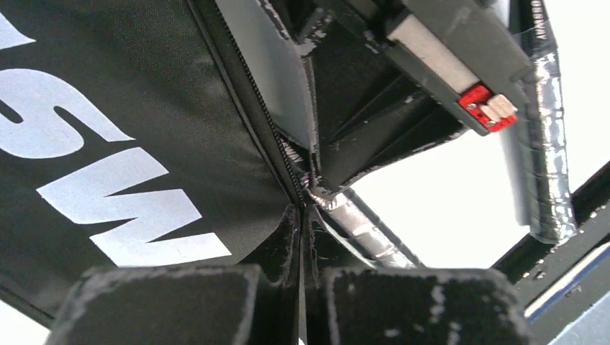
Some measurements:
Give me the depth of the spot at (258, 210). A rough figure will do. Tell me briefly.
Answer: The spot at (258, 210) sits about 175 millimetres away.
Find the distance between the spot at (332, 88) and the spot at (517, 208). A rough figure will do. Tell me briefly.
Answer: roughly 218 millimetres
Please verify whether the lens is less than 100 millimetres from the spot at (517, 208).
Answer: no
